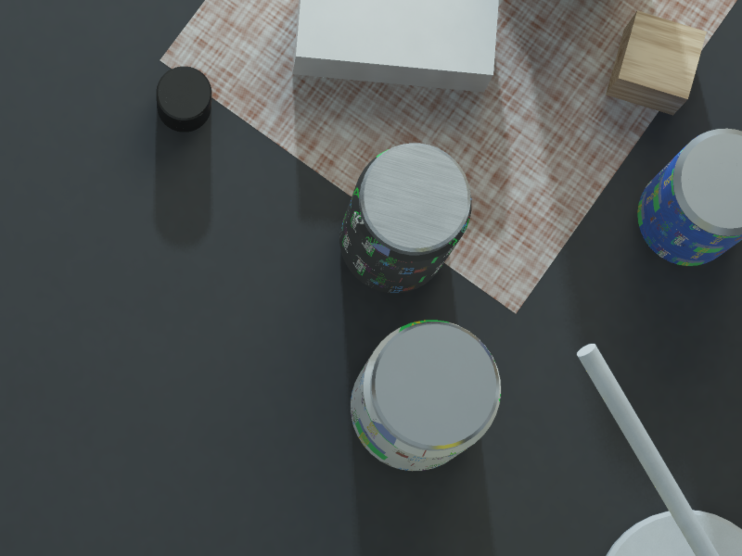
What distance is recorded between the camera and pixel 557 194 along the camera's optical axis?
5.031ft

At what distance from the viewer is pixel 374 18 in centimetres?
149.3

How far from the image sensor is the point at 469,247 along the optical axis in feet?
4.999

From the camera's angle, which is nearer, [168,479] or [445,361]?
[445,361]

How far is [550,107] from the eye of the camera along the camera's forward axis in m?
1.542

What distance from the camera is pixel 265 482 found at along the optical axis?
1491 mm

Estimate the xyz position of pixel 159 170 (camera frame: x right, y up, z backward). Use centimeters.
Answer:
(-13.6, 6.9, -151.6)

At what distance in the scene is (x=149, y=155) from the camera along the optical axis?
1.517 meters

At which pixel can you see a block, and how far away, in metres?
(656, 63), 1.504 metres

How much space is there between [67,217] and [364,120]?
0.660 feet

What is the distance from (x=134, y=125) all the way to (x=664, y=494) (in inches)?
16.83

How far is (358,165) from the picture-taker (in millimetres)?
1526

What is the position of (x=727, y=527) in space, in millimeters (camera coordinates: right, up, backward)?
(225, -158, -1495)

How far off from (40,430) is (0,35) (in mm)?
256

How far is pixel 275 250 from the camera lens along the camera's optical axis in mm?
1514

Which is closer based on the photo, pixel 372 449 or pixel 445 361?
pixel 445 361

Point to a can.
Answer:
(696, 201)

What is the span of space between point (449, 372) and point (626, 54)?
26.4cm
